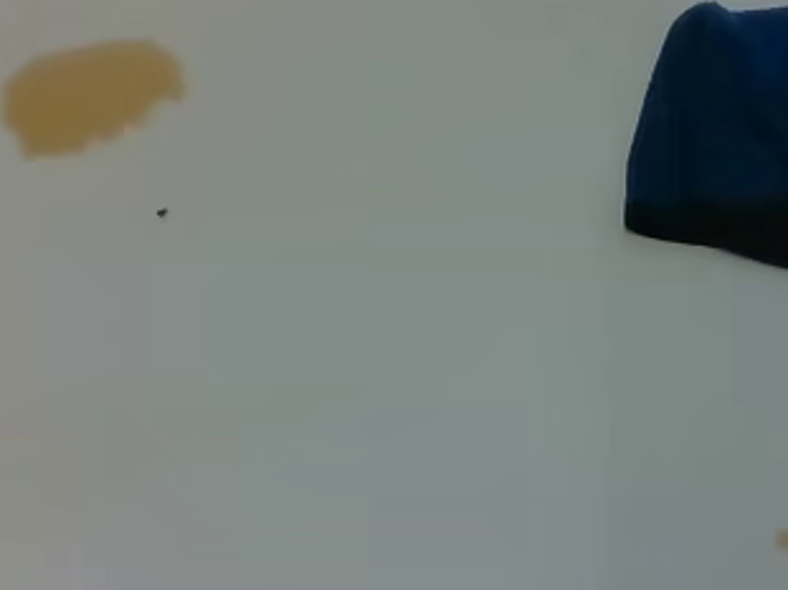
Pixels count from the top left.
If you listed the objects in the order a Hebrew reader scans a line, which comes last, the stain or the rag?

the stain

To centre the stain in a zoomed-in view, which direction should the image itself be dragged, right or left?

right

